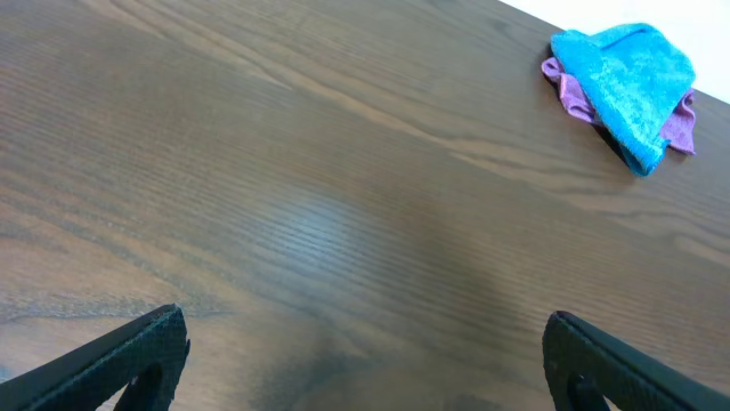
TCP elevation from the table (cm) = 11.0
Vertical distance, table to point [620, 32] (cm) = 5.3
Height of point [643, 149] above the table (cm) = 2.3
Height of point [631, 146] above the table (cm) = 1.9
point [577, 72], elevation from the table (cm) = 2.7
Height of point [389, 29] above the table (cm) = 0.0
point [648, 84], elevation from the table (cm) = 3.4
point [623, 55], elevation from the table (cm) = 4.2
